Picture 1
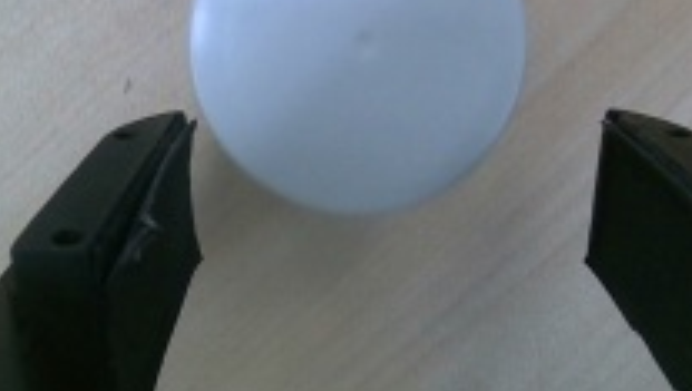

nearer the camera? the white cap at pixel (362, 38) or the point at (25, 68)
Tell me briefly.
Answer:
The white cap at pixel (362, 38) is nearer.
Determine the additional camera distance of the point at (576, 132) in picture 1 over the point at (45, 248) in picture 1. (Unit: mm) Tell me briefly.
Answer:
81 millimetres behind.
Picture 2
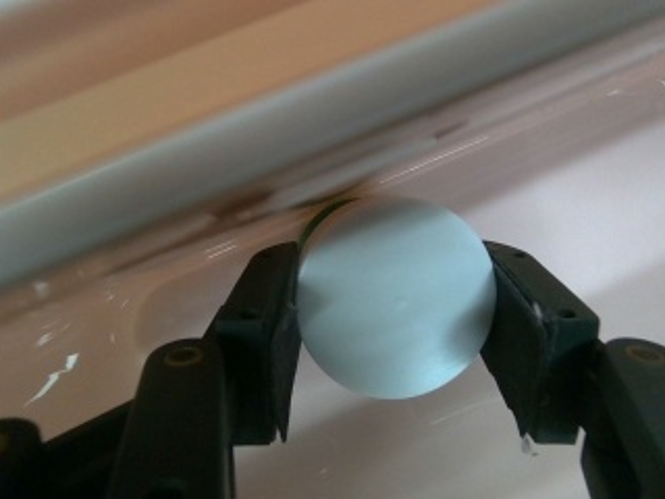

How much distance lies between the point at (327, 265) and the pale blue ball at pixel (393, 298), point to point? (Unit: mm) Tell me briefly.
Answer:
approx 14 millimetres
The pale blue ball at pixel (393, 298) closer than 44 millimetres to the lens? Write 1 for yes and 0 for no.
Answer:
0
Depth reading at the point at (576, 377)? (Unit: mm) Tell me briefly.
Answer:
The camera is 72 millimetres from the point at (576, 377).
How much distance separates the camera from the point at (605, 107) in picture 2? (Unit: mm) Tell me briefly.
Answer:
The point at (605, 107) in picture 2 sits about 145 millimetres away.
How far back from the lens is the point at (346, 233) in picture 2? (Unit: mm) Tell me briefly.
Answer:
Close to 88 millimetres.
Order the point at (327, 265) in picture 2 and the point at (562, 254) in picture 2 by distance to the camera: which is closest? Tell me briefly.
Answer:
The point at (327, 265) in picture 2, it seems.
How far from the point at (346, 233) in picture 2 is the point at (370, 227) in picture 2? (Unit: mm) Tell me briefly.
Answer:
Roughly 5 millimetres.
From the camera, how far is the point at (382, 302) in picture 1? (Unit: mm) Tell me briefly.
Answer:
Estimated at 148 millimetres.
